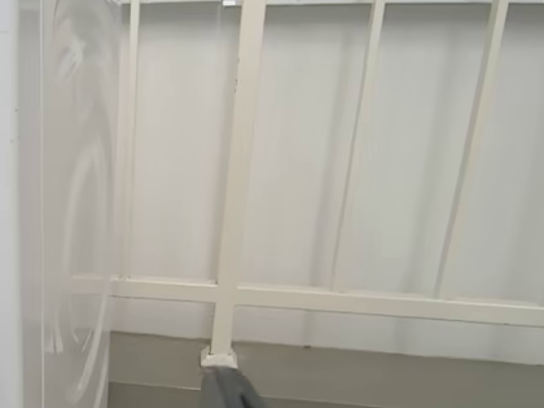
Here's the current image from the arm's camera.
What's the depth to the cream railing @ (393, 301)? 1254 mm
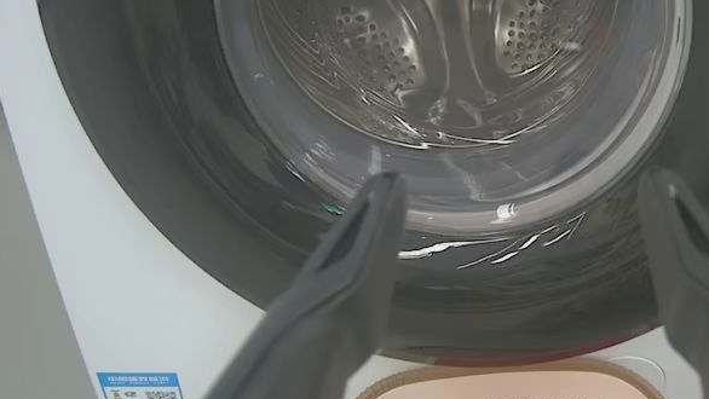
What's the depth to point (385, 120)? 458 mm
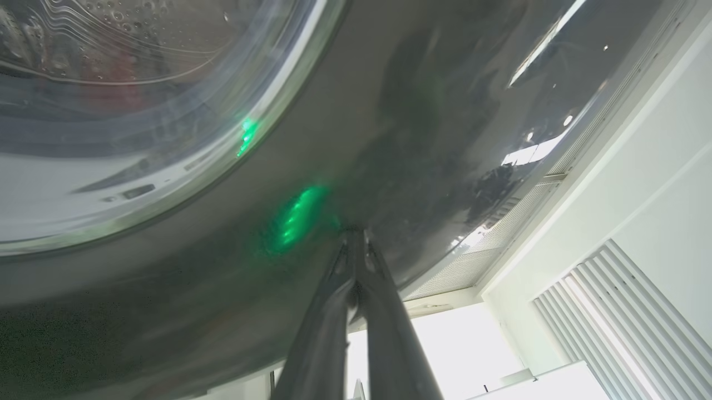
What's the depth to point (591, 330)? 1728 mm
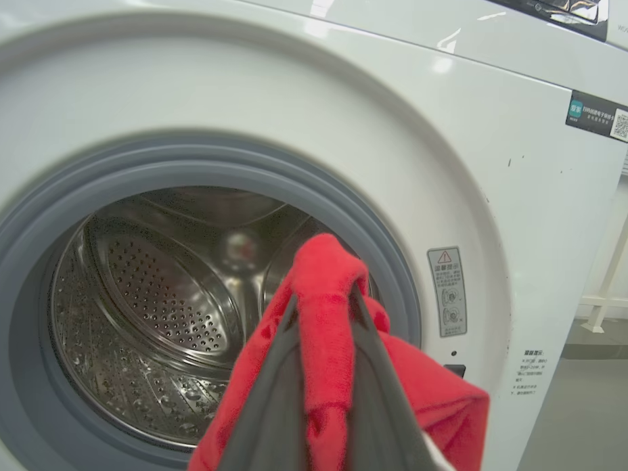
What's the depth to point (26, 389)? 234 mm
